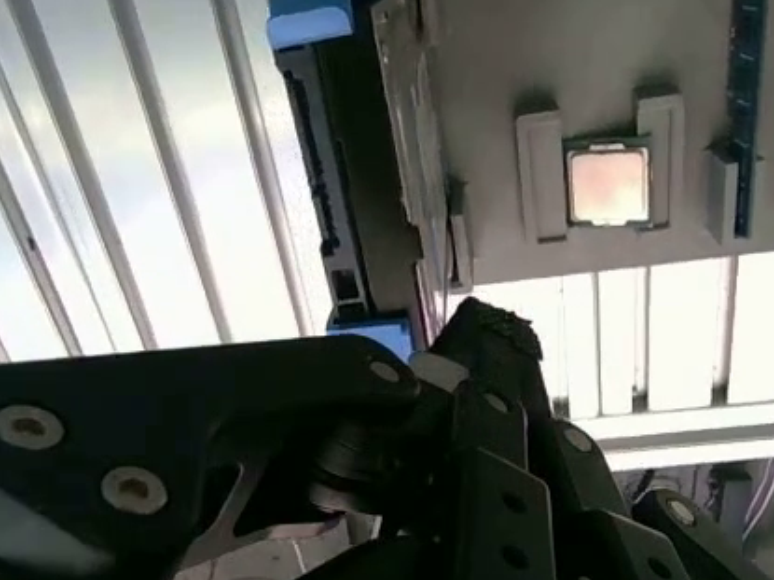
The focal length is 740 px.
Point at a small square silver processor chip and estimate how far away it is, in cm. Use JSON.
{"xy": [607, 172], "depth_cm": 29.9}
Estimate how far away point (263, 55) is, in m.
0.29
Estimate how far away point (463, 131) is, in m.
0.30
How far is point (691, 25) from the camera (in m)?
0.28
